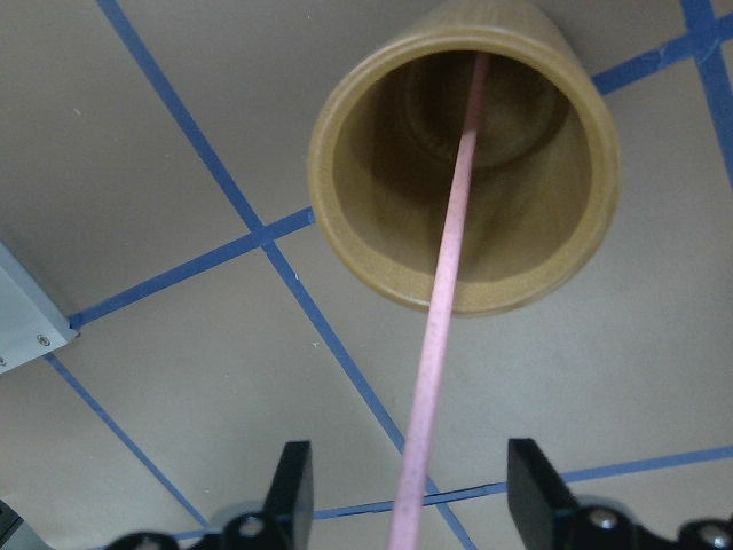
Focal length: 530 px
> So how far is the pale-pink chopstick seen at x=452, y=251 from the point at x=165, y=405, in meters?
About 0.336 m
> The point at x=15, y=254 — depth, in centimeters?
About 37.4 cm
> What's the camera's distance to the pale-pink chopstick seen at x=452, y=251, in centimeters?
About 16.3 cm
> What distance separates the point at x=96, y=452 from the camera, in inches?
About 18.8 in
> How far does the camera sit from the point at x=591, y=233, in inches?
About 5.5 in
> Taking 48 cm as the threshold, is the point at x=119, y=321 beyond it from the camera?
No
